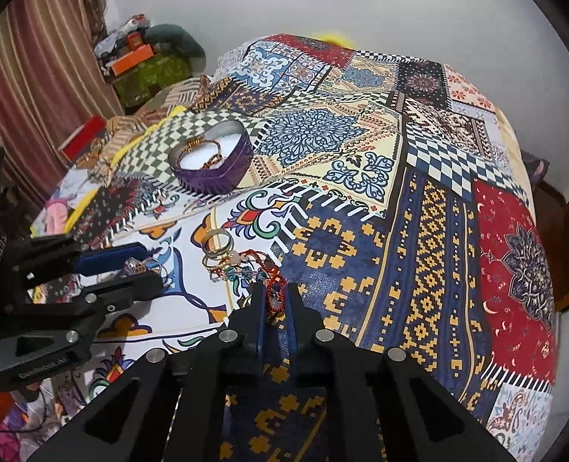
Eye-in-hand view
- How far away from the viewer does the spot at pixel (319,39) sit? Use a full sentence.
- The image puts the spot at pixel (319,39) at a depth of 97.7 centimeters.
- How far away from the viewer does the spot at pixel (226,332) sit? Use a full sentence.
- The image puts the spot at pixel (226,332) at a depth of 7.8 centimeters.
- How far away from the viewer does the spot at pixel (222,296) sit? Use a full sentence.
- The image puts the spot at pixel (222,296) at a depth of 13.1 centimeters.
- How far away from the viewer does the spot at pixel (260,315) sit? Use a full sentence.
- The image puts the spot at pixel (260,315) at a depth of 9.1 centimeters.
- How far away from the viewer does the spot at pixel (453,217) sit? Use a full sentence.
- The image puts the spot at pixel (453,217) at a depth of 16.5 centimeters.
